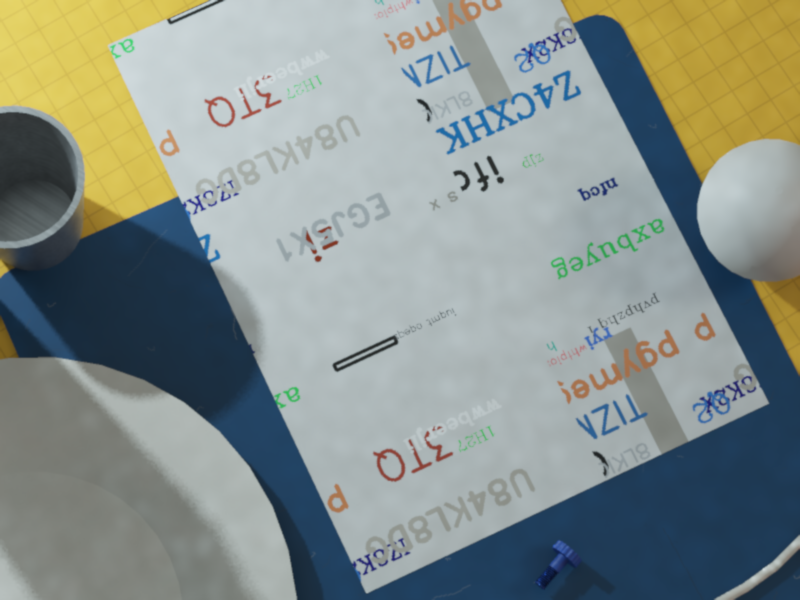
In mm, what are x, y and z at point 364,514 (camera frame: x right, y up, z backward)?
(-17, -100, -1243)

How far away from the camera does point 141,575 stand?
4.044ft

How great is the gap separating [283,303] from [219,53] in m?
0.130

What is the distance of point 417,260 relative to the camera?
1.273 meters

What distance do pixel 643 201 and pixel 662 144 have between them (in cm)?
3.0

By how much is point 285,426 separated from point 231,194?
0.117m

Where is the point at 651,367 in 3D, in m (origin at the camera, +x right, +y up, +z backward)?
(0.119, -0.032, -1.260)

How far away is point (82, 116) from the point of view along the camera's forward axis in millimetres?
1291

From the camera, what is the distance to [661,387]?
125.7 cm

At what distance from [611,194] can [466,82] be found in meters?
0.090

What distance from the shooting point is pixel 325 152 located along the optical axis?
1.286 metres

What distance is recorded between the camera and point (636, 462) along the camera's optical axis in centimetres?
124.9

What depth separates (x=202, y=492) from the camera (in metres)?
1.234

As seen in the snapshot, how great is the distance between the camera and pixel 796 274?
4.052 ft
